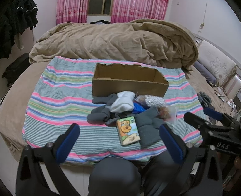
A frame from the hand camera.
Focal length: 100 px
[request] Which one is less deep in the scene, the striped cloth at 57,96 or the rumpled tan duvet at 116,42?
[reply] striped cloth
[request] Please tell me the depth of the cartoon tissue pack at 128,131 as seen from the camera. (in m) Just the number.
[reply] 0.217
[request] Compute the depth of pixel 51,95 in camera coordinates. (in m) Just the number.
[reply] 0.283
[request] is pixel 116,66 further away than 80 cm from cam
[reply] No.
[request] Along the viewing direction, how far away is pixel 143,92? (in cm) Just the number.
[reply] 30.8
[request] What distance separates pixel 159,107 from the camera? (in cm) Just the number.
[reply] 26.6
